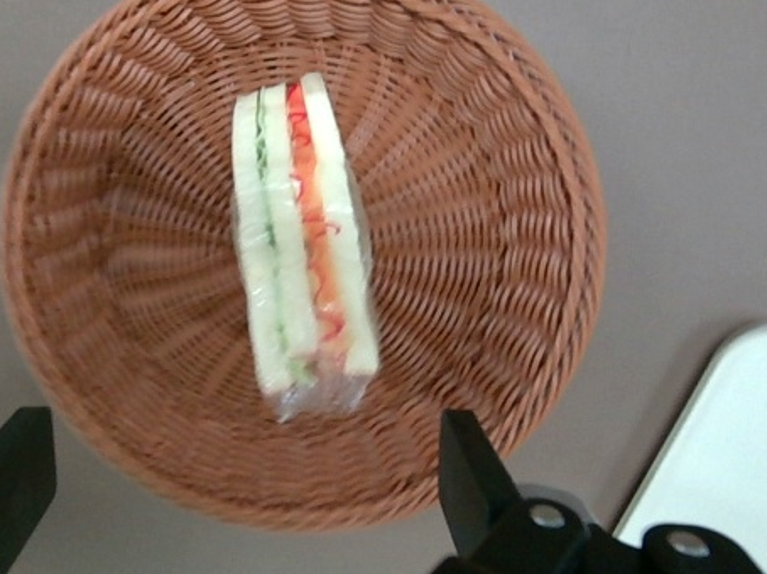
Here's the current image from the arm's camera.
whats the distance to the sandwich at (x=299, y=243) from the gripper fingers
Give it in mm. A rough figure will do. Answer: 113 mm
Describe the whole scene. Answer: A round, woven brown basket sits on a plain grey surface with a wrapped white-bread sandwich inside it. Black gripper parts reach in from the bottom of the view. A white object with a rounded corner is partly visible at the lower right.
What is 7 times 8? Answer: 56
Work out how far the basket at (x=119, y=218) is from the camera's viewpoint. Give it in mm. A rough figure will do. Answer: 360 mm
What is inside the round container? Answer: A plastic-wrapped sandwich is in the wicker basket.
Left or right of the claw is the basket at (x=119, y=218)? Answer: Left
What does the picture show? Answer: A wrapped sandwich lies in a round brown wicker basket, with black gripper fingers at the edge of the view.
